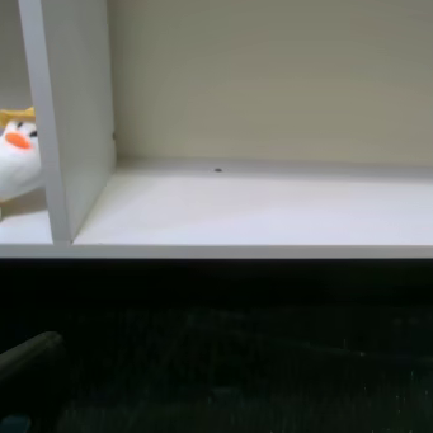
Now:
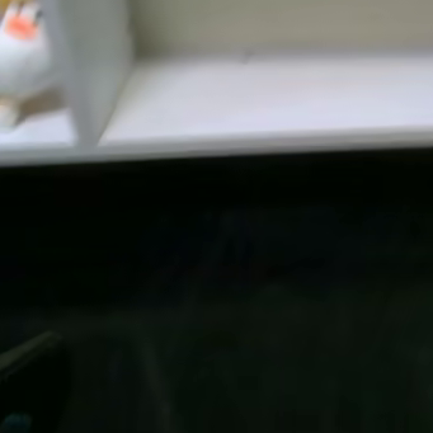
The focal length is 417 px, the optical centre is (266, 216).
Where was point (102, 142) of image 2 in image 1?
[76, 242]
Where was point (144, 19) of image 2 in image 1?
[127, 132]
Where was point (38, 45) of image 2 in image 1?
[31, 156]
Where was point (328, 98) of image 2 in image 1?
[284, 211]
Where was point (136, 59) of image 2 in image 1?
[116, 166]
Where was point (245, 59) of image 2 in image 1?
[215, 171]
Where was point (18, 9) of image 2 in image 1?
[17, 126]
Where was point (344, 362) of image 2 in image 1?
out of view
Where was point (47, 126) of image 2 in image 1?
[26, 225]
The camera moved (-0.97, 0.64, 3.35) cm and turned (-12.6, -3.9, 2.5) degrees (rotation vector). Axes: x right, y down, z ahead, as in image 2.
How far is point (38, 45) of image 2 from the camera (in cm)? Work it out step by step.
In image 1: (31, 156)
Lens distortion: small
Without the rotation = (31, 156) rotated by (12.6, 3.9, -2.5) degrees = (51, 72)
Shift in y = 72 - 45 = 27 px
Pixels from centre = 72 - 216 = -144 px
Depth = (focal length * move down - pixels from centre * move ahead) / shift = (417 * 0.64 - (-144) * 3.35) / 27 = (266.88 - (-482.4)) / 27 = 749.28 / 27 = 27.8 cm
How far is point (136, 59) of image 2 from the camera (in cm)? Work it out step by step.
In image 1: (116, 166)
Lens distortion: small
Without the rotation = (116, 166) rotated by (12.6, 3.9, -2.5) degrees = (137, 77)
Shift in y = 77 - 59 = 18 px
Pixels from centre = 77 - 216 = -139 px
Depth = (focal length * move down - pixels from centre * move ahead) / shift = (417 * 0.64 - (-139) * 3.35) / 18 = (266.88 - (-465.65)) / 18 = 732.53 / 18 = 40.7 cm
